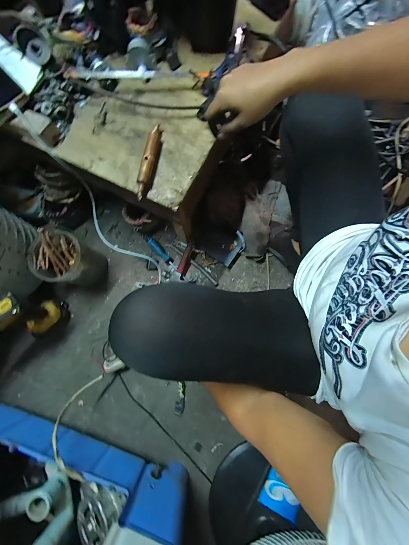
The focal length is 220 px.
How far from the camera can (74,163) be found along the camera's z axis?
44.5cm

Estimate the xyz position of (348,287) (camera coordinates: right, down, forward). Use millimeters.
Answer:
(174, 18, 260)

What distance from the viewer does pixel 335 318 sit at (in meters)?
0.238

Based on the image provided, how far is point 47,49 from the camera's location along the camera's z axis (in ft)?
1.477

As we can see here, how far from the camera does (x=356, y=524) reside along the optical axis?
0.503 feet

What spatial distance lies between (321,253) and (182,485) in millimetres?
682

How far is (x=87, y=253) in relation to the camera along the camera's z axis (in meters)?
0.646

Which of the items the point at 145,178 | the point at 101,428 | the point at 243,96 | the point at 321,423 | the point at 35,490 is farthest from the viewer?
the point at 101,428

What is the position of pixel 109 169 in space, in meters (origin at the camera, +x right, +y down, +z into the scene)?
(-0.195, -0.212, 0.444)

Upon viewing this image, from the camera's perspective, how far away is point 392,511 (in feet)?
0.466

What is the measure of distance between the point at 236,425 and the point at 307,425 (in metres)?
0.128

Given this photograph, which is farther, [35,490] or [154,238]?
[154,238]

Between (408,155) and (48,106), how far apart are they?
954 millimetres

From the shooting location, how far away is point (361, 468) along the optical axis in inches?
6.93

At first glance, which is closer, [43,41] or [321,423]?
[321,423]

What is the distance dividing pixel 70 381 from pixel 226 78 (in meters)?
0.830

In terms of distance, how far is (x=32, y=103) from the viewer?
423 millimetres

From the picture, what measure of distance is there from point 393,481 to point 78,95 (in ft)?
2.403

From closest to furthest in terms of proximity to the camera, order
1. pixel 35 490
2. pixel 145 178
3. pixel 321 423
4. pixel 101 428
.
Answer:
pixel 321 423
pixel 145 178
pixel 35 490
pixel 101 428

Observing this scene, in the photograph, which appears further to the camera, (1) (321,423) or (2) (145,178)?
(2) (145,178)

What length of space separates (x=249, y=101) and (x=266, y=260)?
1.646 feet

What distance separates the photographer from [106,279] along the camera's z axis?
74.2cm

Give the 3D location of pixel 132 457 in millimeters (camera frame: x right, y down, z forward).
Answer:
(-192, 492, 575)
